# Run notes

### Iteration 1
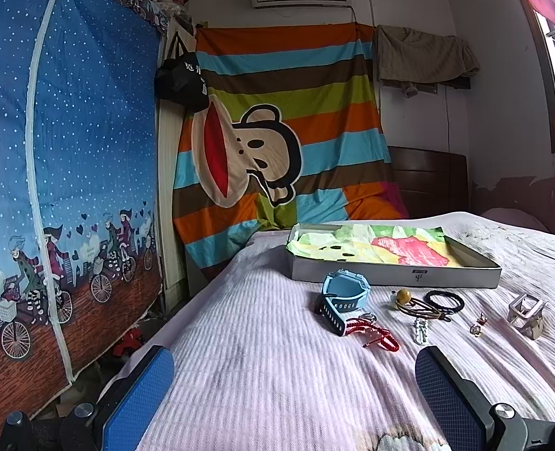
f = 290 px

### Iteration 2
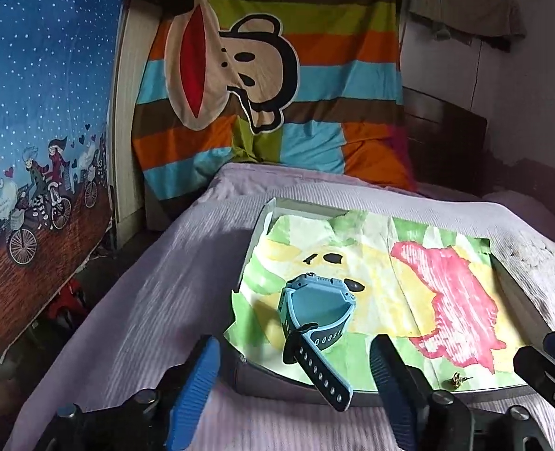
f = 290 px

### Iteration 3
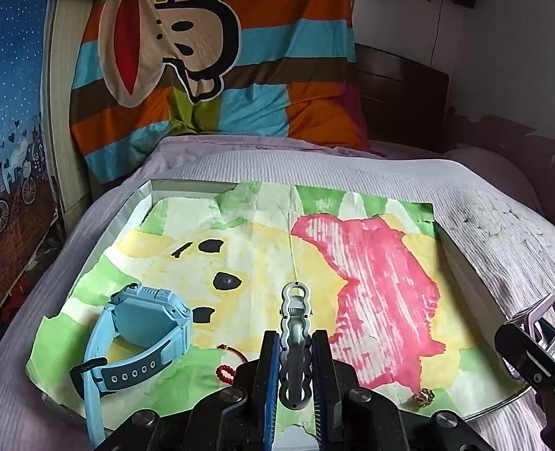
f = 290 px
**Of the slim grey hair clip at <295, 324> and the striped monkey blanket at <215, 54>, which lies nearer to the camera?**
Of the striped monkey blanket at <215, 54> and the slim grey hair clip at <295, 324>, the one nearer the lens is the slim grey hair clip.

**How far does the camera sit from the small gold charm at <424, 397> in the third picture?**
Along the camera's viewing axis, the small gold charm at <424, 397> in the third picture is 0.156 m out.

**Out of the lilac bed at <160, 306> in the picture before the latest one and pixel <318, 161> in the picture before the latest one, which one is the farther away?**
Comparing pixel <318, 161> in the picture before the latest one and the lilac bed at <160, 306> in the picture before the latest one, the more distant object is pixel <318, 161> in the picture before the latest one.

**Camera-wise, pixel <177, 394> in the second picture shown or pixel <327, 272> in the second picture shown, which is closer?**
Measured from the camera, the closer of pixel <177, 394> in the second picture shown and pixel <327, 272> in the second picture shown is pixel <177, 394> in the second picture shown.

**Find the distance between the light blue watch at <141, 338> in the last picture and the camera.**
The camera depth at the light blue watch at <141, 338> in the last picture is 0.152 m.

